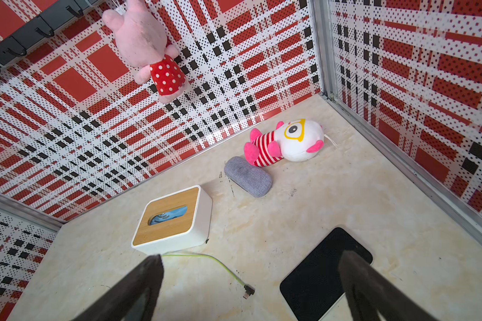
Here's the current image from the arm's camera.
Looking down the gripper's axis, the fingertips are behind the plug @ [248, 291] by 138 mm.
